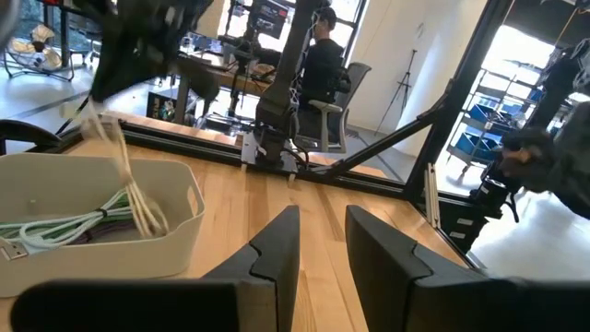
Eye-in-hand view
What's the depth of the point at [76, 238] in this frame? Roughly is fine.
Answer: 31 cm.
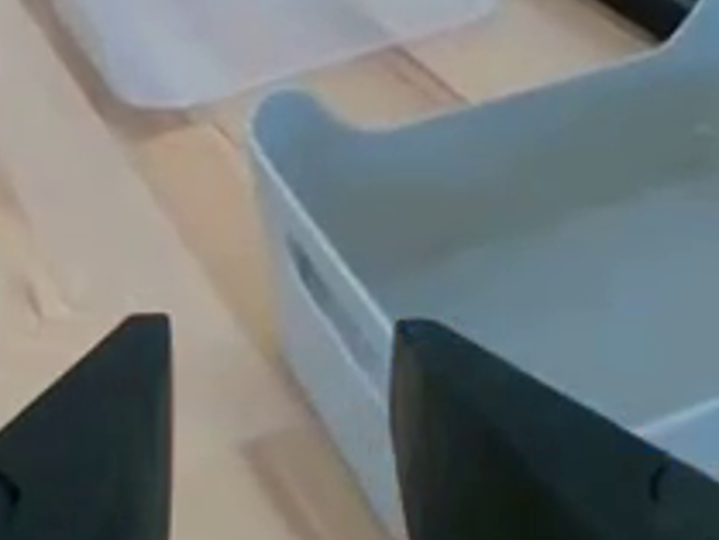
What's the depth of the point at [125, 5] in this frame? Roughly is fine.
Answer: 40 cm.
